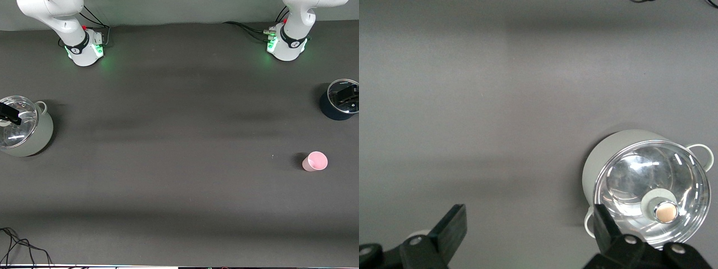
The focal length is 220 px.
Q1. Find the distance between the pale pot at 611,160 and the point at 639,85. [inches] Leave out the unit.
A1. 8.6

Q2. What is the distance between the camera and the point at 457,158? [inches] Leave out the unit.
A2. 22.3

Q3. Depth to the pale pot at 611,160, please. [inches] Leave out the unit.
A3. 17.5

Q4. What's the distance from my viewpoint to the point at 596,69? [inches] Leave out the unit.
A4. 20.7

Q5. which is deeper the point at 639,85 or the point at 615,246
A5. point at 639,85

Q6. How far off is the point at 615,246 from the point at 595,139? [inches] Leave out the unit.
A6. 18.6

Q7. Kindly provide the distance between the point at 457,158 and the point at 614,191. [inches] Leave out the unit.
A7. 16.2

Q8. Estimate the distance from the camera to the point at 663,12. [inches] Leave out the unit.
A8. 19.7

